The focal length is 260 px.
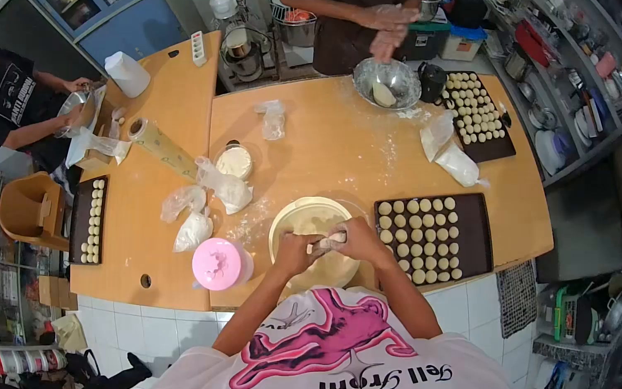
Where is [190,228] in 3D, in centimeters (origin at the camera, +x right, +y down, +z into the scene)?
(-33.3, 9.5, 65.1)

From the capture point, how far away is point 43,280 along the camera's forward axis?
1.10m

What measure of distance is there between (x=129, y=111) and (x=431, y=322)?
126.9 cm

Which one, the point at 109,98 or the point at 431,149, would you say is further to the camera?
the point at 109,98

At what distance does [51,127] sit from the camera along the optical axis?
619mm

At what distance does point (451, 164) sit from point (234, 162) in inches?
25.50

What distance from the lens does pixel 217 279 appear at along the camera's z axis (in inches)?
20.19

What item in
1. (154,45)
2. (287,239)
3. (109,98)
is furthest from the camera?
(154,45)

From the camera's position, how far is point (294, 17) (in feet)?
4.12

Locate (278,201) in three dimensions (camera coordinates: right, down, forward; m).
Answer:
(-0.092, 0.018, 0.717)

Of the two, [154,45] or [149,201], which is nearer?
[149,201]

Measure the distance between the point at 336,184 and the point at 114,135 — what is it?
916mm

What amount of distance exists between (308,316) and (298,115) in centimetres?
61.8

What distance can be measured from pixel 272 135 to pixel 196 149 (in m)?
0.26

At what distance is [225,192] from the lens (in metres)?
0.64

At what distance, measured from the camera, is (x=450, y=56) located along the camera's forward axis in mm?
1649

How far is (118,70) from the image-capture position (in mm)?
756

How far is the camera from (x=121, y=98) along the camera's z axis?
0.88 m

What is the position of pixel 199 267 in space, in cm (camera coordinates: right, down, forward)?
(-24.7, 16.6, 51.8)

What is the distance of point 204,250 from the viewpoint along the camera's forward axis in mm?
525

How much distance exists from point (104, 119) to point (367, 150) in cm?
114.3

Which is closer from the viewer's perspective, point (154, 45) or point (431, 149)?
point (431, 149)

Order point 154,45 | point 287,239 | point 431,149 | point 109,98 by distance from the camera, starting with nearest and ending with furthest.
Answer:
point 287,239, point 431,149, point 109,98, point 154,45
